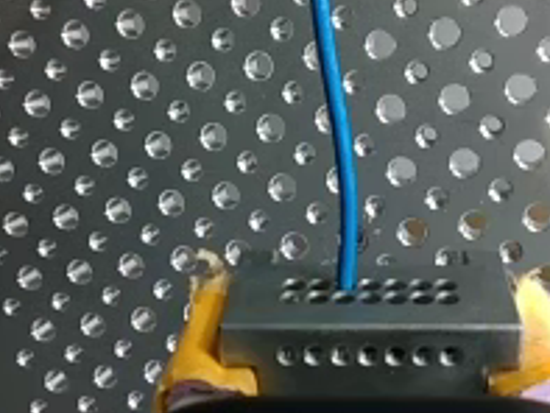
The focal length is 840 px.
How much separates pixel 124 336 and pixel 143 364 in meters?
0.012

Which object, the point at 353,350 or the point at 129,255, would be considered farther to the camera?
the point at 129,255

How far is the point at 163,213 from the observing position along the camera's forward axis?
0.291 metres

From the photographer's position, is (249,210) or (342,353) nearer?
(342,353)

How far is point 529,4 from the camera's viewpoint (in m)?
0.239

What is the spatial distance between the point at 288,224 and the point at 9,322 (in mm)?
115

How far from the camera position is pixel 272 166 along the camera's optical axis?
0.904 feet

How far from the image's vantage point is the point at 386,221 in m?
0.268

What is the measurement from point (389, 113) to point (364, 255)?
0.157 ft

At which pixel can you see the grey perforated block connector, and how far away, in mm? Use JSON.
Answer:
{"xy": [431, 327], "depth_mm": 111}

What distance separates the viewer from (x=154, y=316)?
0.302 metres

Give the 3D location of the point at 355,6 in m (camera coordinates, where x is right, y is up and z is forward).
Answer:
(0.025, 0.061, 0.255)

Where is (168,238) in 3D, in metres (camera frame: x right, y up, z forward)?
(-0.036, -0.011, 0.293)

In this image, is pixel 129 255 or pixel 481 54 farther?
pixel 129 255

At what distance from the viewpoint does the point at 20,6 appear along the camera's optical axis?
288 mm

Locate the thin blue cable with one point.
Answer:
(322, 48)

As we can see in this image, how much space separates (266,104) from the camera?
27.1 cm

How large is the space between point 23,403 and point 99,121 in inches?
4.51

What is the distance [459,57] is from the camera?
0.249 m
